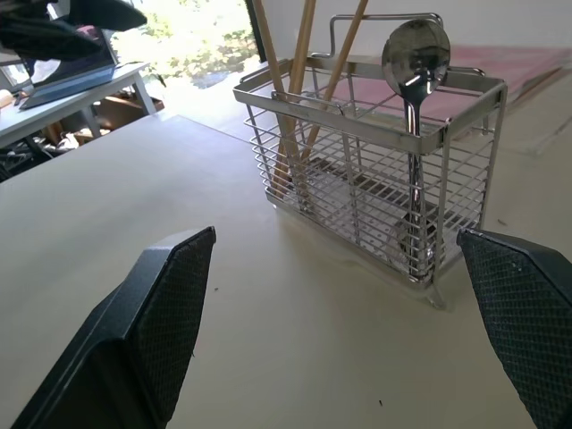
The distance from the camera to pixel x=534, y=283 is 2.7 inches.
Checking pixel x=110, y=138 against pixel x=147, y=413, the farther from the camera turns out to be pixel x=110, y=138.
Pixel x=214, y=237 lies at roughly 4.1 inches from the camera.
